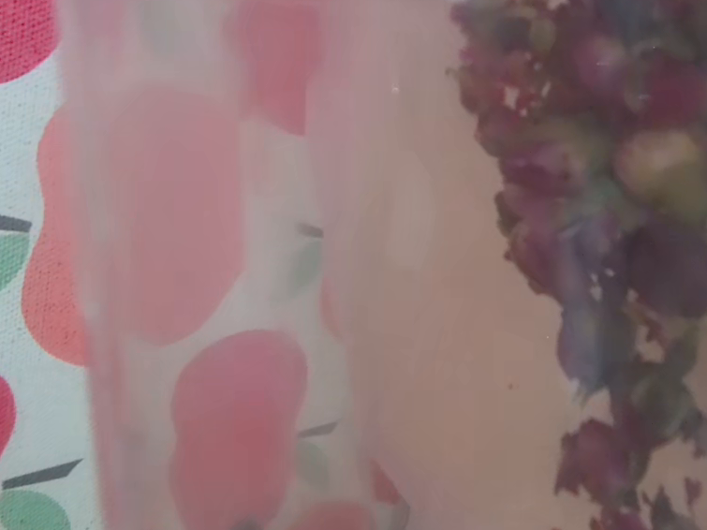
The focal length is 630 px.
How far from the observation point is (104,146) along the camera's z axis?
1.117 ft

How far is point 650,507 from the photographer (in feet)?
0.889

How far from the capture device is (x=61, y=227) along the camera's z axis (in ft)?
1.439

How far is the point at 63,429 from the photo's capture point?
49.1 centimetres

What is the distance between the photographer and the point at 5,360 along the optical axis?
45.6 cm

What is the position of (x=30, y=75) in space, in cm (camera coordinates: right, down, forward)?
(-18.4, -10.7, 39.9)

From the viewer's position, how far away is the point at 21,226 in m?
0.429

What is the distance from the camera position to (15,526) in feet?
1.651

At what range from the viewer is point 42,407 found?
0.479m

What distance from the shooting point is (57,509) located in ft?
1.680
